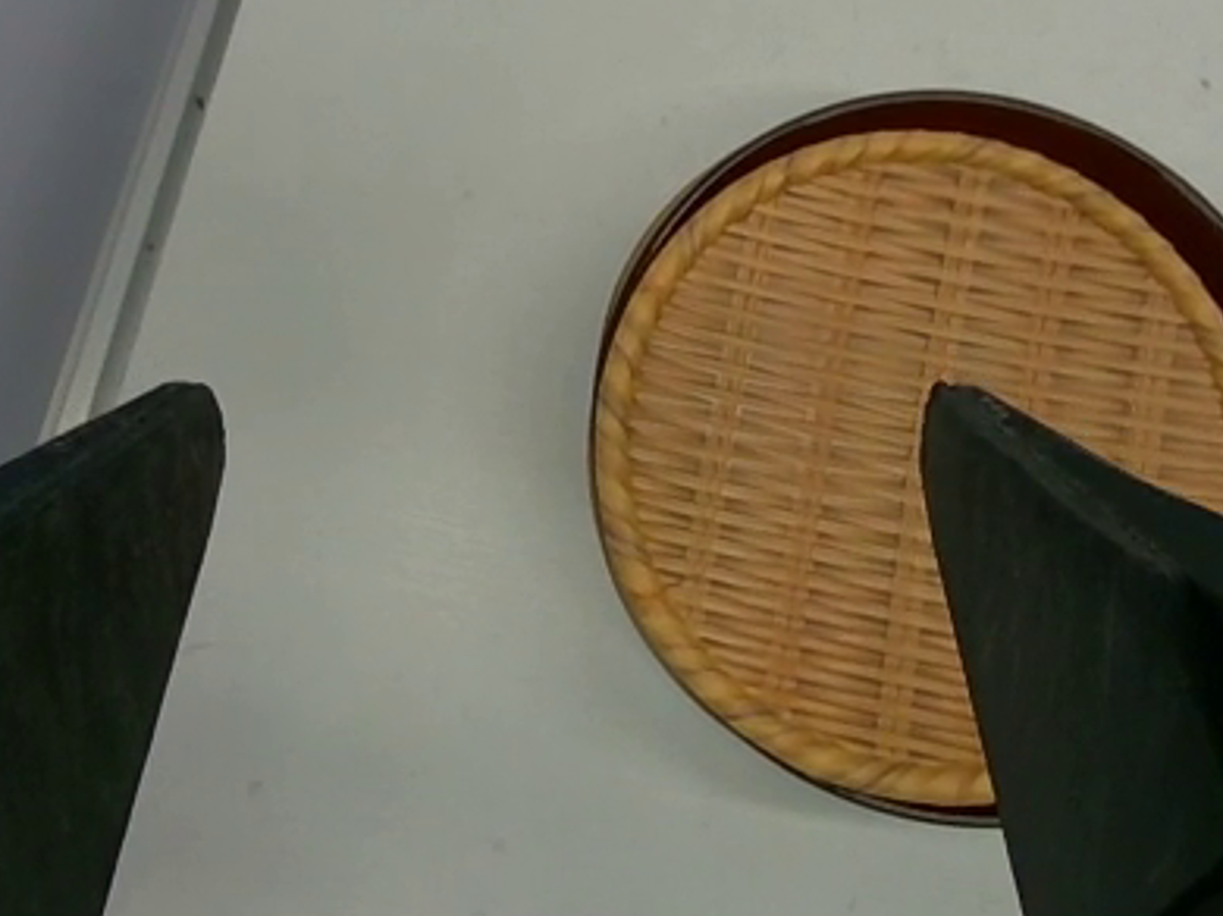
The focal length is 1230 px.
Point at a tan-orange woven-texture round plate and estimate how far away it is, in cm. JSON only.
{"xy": [867, 258], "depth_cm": 33.7}
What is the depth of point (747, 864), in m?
0.367
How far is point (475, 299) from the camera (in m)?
0.426
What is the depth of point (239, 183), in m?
0.444
